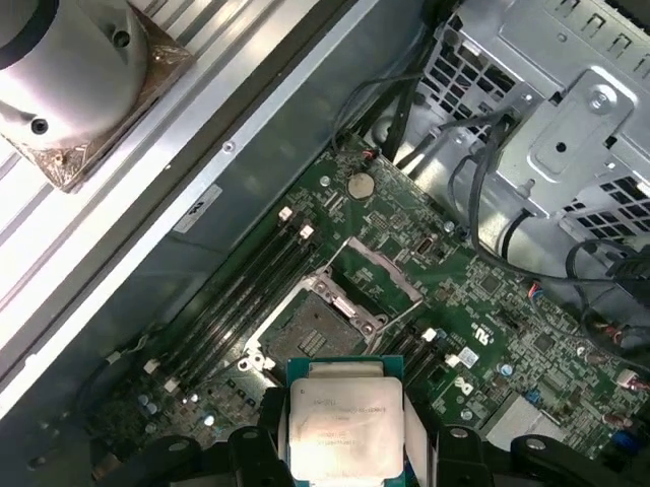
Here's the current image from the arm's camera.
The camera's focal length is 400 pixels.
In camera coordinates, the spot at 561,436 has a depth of 29cm.
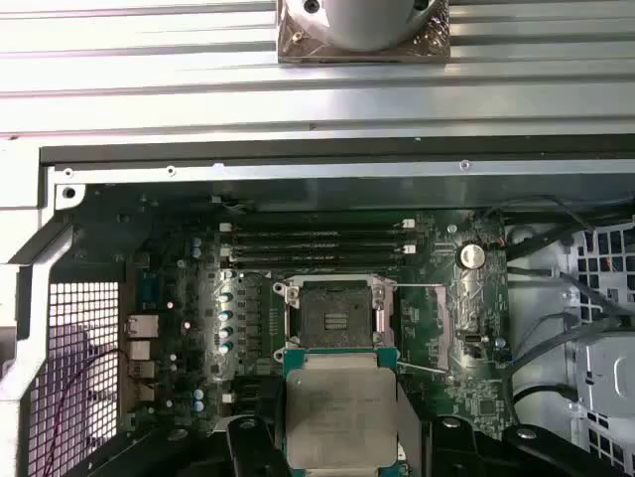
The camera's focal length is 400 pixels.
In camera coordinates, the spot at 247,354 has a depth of 32cm.
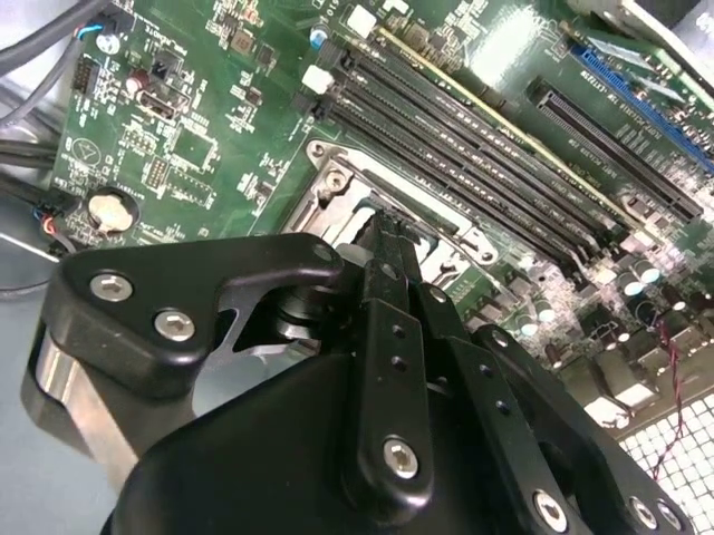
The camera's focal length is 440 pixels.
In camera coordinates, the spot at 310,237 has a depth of 11cm.
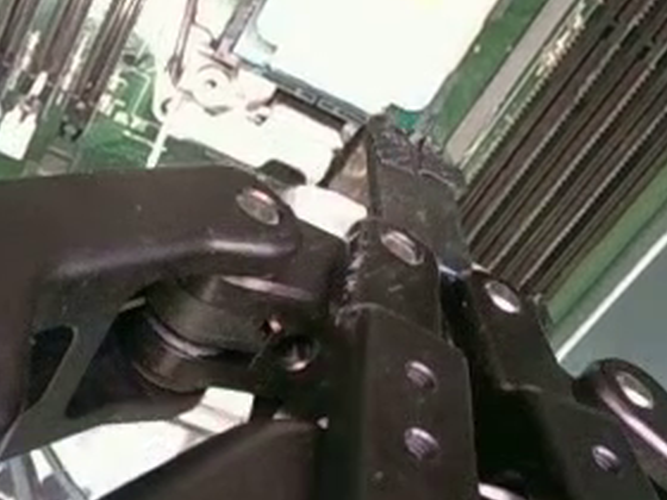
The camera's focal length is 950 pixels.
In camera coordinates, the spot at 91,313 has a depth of 9cm.
